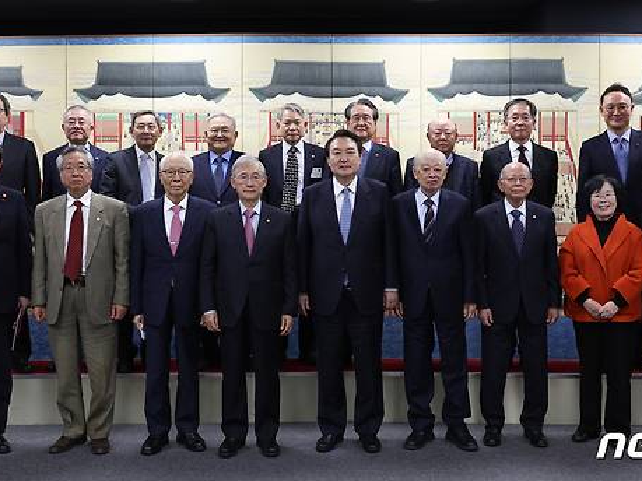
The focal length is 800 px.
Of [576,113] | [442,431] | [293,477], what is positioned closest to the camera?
[293,477]

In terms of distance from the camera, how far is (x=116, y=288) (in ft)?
14.0

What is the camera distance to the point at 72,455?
428cm

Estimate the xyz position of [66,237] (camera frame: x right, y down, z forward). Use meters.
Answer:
(-1.34, -0.02, 4.21)

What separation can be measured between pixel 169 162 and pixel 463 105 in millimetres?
3516

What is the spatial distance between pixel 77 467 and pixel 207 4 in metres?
4.98

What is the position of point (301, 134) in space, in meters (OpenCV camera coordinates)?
(-0.12, -0.66, 5.00)

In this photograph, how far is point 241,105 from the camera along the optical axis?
6952 mm

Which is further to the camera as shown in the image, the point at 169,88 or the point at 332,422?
the point at 169,88

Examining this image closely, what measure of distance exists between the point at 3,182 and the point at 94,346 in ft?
4.56

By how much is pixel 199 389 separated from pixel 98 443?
0.68 metres

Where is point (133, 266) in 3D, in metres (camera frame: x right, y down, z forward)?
(-1.00, 0.14, 4.24)

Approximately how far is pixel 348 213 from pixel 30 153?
87.2 inches

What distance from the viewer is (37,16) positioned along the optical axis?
7922mm

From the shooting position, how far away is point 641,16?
699cm

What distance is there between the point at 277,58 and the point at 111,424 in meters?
3.73

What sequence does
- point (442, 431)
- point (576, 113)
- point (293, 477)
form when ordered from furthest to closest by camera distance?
point (576, 113) > point (442, 431) > point (293, 477)

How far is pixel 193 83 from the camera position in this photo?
22.8 feet

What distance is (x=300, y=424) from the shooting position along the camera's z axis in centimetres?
497

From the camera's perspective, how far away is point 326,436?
14.2 ft

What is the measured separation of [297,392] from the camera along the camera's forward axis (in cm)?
501

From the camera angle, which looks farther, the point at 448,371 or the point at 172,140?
the point at 172,140

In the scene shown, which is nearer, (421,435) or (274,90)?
(421,435)
